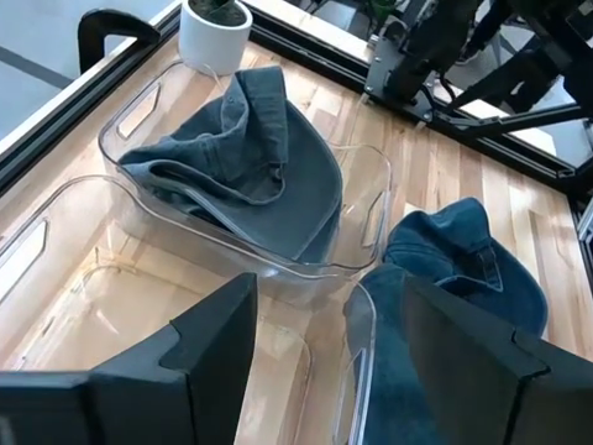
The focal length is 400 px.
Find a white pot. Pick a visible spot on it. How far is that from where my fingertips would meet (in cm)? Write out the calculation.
Where the fingertips would meet: at (339, 296), depth ≈ 11.0 cm
White pot: at (213, 30), depth ≈ 53.5 cm
Ahead = object depth − fingertip depth = 53.5 − 11.0 = 42.5 cm
Right of the fingertips ≈ -13.0 cm
Down from the fingertips ≈ -28.2 cm
Total distance = √(ahead² + right² + down²) = √(42.5² + (-13.0)² + (-28.2)²) = 52.6 cm
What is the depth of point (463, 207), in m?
0.498
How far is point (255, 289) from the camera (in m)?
0.099
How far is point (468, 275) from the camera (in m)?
0.498
